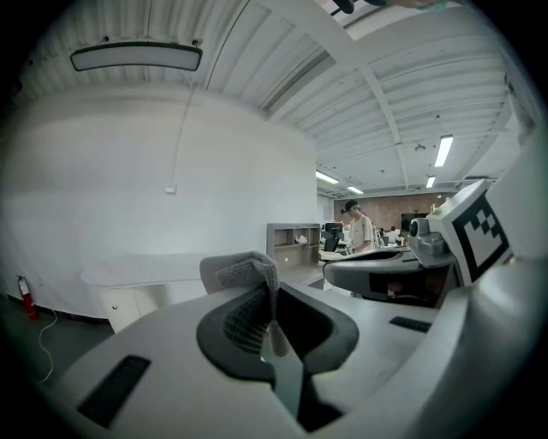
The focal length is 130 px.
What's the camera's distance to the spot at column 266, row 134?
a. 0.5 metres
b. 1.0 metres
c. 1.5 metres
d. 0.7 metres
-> c
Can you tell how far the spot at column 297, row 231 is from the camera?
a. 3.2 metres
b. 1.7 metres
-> b
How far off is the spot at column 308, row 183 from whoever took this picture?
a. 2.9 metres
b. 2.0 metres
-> b
